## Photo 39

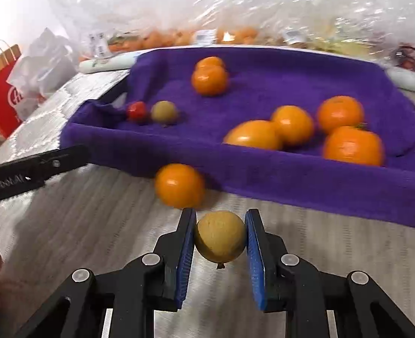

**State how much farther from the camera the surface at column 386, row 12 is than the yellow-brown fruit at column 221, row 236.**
0.118 meters

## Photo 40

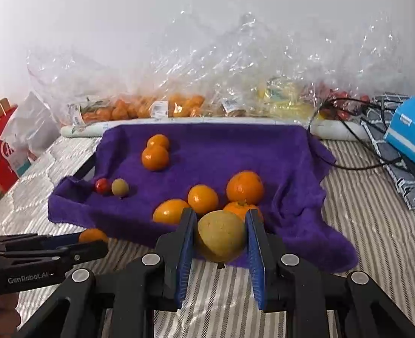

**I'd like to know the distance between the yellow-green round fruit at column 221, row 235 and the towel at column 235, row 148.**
0.268 meters

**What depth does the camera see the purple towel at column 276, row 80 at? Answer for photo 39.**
0.275 meters

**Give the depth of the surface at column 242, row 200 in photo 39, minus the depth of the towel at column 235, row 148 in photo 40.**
-0.196 meters

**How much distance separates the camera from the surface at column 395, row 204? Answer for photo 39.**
0.119 meters

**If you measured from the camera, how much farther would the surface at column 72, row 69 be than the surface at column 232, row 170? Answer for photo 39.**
0.367 meters

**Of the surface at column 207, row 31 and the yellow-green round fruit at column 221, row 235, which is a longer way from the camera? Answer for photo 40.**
The surface at column 207, row 31

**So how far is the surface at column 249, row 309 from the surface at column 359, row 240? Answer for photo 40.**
0.136 meters

